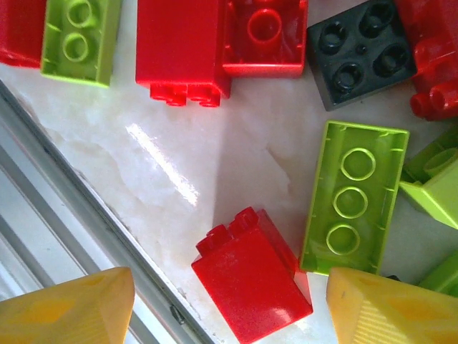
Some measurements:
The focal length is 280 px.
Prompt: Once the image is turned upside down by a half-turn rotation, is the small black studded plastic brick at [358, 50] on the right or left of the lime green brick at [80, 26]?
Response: left

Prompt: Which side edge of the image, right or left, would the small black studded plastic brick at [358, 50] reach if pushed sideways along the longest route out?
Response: left

